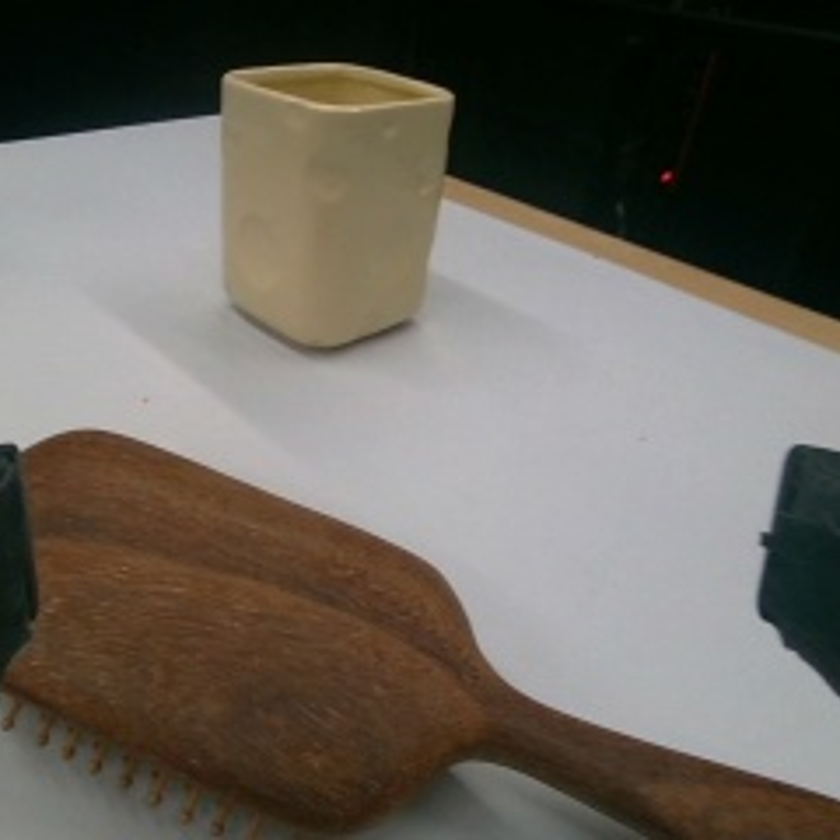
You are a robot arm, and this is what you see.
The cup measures 98 millimetres across.
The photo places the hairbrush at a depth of 163 millimetres.
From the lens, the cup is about 307 millimetres away.
